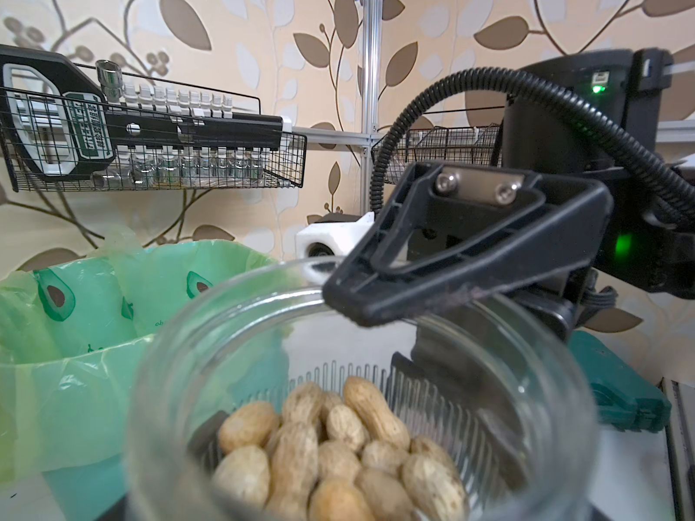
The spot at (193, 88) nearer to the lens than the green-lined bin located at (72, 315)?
no
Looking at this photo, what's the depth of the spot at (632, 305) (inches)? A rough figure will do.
Close to 21 inches.
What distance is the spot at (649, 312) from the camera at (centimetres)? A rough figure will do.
About 53 centimetres.
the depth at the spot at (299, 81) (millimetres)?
I'd say 671 millimetres.
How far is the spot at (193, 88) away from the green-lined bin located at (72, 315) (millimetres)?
approx 406 millimetres
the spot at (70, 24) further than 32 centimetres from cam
yes
